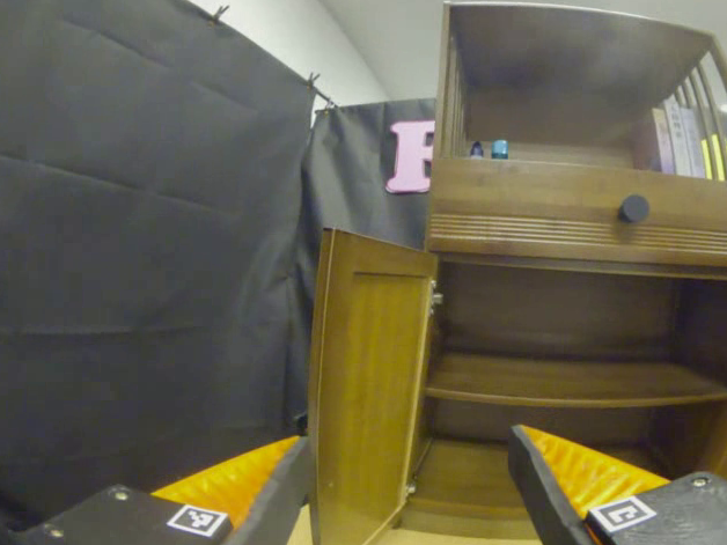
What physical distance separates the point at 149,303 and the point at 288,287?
0.501m

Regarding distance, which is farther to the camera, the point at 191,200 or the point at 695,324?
the point at 191,200

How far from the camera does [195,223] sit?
0.876 metres

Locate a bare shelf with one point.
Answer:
(577, 382)

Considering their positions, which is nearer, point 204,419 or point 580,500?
point 580,500

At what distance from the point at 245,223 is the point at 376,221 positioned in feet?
1.364

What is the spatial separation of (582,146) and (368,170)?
0.724m

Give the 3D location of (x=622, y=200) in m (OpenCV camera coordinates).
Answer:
(0.329, -0.101, 0.380)

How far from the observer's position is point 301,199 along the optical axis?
1.243 meters

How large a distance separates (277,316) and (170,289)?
0.402 metres

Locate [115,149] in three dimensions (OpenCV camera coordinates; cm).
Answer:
(-56.0, -29.6, 64.5)

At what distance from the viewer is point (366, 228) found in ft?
3.888

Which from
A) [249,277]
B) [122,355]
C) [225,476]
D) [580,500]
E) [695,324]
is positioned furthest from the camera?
[249,277]

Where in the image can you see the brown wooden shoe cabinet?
(600, 226)

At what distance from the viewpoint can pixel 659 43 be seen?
0.408 m

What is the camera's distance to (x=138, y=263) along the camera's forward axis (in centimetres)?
73.4

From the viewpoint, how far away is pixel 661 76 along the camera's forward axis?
0.483 m

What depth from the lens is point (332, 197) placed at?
3.964 feet

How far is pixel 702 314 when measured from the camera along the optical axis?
0.460m
